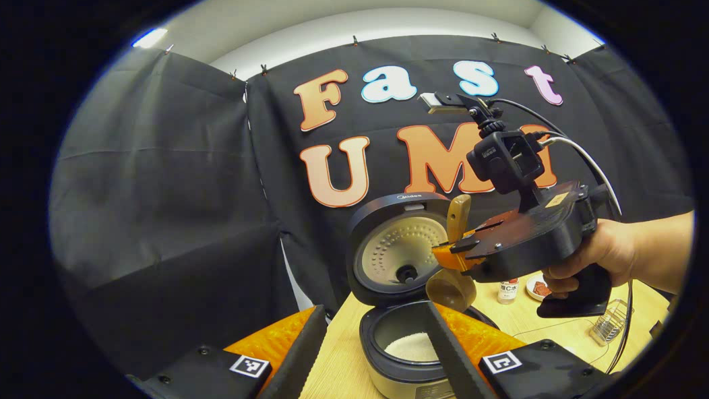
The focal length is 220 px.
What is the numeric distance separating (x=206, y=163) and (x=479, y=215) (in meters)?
1.096

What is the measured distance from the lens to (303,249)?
1.036 meters

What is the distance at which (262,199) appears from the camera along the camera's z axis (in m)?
0.987

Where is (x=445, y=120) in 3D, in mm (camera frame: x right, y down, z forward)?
(339, -349, 720)

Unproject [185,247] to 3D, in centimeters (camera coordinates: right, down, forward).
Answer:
(-55.8, 15.5, 52.4)

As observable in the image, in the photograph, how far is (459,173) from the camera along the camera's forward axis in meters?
0.728

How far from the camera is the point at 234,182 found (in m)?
0.840

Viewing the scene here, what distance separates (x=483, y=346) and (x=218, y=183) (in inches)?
36.65

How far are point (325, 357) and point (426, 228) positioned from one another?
0.429 metres

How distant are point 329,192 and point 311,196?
0.117 metres

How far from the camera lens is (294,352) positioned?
0.244 feet

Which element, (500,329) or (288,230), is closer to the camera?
(500,329)

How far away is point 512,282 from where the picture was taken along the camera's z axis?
0.456m

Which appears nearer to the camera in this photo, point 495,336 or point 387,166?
point 495,336

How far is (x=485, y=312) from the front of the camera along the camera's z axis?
1.524ft

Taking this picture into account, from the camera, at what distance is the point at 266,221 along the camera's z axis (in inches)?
38.06

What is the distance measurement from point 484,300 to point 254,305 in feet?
2.971

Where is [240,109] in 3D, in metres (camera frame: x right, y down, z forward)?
(-0.626, -0.571, 0.963)

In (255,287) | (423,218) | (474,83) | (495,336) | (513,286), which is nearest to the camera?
(495,336)

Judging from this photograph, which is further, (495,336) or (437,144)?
(437,144)

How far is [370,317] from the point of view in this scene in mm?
369

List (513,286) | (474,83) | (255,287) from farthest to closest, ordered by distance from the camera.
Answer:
1. (255,287)
2. (474,83)
3. (513,286)

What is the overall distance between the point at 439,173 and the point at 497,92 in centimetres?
48.6
